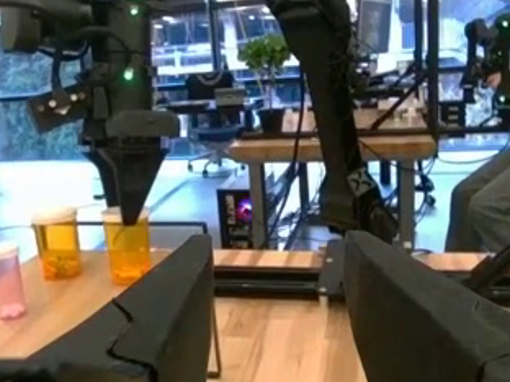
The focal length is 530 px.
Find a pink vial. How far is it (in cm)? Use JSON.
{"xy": [2, 252], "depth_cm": 43.8}
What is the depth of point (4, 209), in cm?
435.8
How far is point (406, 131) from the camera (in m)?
2.05
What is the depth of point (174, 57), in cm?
458.9
